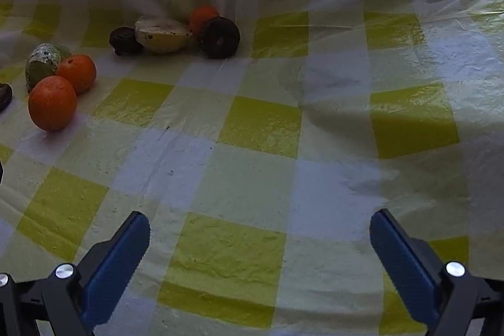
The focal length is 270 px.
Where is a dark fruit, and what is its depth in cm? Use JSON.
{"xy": [219, 37], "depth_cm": 24.9}
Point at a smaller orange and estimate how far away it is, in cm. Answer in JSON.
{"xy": [78, 68], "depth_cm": 19.5}
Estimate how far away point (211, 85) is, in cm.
23.2
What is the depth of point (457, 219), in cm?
12.2
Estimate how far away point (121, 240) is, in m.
0.082
